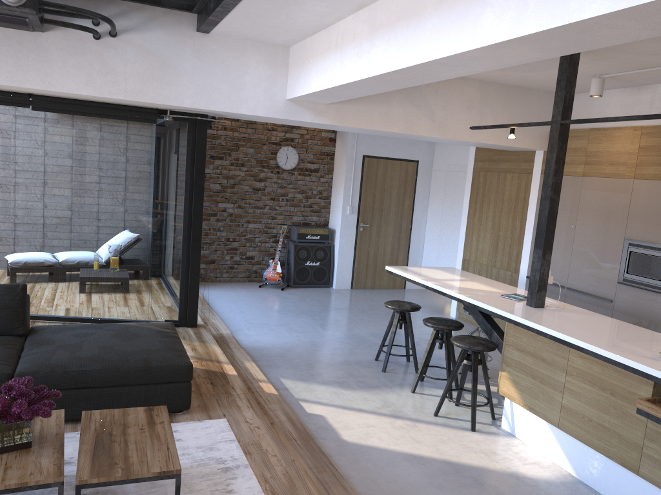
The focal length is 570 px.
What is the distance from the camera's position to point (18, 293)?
3.87 m

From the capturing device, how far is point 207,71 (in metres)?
4.78

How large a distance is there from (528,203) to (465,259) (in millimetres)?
1325

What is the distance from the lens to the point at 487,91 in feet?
19.2

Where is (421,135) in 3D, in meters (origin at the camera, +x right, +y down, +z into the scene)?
(0.89, -1.20, 5.65)

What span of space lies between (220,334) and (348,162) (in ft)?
13.0

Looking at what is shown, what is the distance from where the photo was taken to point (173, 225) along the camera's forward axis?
18.0 feet

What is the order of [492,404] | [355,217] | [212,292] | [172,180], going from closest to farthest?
[492,404] → [172,180] → [212,292] → [355,217]

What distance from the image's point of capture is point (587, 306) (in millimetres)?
5725

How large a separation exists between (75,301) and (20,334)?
1.69m

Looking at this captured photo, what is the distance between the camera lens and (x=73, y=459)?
302 cm

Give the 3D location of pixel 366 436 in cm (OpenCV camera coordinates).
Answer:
(26, 127, 403)

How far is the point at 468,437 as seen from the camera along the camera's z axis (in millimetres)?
4147

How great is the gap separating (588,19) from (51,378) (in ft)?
10.6

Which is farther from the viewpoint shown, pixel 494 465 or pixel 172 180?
pixel 172 180

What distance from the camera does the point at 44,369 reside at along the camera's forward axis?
332 cm

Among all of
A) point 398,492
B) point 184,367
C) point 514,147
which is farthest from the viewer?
point 514,147

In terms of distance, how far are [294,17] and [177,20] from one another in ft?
3.85

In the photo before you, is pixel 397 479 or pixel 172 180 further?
pixel 172 180

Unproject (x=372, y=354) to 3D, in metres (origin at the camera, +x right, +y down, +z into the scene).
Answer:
(0.44, 1.01, 5.91)

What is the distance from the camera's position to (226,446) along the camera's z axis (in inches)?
129

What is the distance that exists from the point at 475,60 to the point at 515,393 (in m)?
2.43

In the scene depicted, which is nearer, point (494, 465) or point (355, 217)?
point (494, 465)
